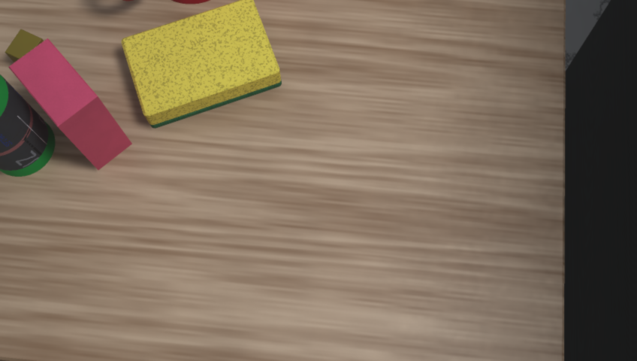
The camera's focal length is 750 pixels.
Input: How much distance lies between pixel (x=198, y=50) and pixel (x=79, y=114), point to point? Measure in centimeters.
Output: approximately 12 centimetres
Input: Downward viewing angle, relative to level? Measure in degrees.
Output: approximately 72 deg
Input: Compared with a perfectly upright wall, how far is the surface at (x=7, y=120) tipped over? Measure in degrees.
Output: approximately 0 deg
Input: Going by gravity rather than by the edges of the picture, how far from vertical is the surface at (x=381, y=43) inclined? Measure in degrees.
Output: approximately 90 deg
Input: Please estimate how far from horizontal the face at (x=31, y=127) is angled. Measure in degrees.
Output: approximately 90 deg
